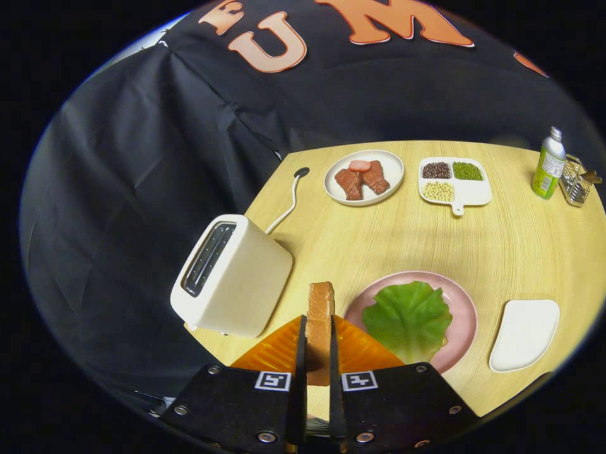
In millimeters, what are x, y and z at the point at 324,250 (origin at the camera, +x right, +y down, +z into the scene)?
(44, 55, 419)

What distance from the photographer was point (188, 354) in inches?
28.28

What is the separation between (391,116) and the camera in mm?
560

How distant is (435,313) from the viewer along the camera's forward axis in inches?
8.58

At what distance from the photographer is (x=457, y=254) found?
27.7cm

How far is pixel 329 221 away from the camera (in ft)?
1.525

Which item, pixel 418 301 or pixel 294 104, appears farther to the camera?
pixel 294 104

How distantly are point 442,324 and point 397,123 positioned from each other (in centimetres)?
68.2

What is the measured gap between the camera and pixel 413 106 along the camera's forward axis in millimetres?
473

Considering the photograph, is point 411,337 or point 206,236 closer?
point 411,337

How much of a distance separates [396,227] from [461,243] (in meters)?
0.133

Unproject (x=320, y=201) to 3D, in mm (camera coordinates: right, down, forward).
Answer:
(44, -75, 524)

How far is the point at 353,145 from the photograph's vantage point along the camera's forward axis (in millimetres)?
640

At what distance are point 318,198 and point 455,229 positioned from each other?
34.1 centimetres

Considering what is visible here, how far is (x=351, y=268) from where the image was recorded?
36.3cm

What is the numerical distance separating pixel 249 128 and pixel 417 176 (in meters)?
0.826
